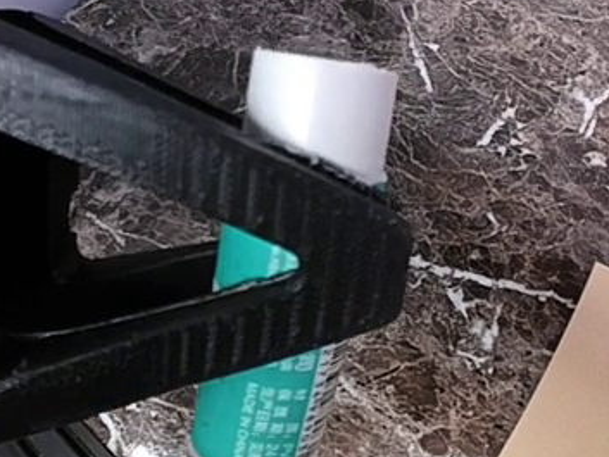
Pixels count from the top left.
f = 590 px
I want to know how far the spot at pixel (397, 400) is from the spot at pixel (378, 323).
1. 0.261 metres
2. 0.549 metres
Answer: 1
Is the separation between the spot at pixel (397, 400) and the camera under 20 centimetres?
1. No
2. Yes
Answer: 1
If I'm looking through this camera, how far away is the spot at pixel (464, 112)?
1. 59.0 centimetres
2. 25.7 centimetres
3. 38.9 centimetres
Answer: 3
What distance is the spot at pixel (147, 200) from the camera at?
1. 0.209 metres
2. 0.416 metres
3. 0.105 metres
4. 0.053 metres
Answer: 2
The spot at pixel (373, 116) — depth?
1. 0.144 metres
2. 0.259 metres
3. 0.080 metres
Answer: 3
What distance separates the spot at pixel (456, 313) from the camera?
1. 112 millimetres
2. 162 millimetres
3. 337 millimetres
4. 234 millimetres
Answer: 3
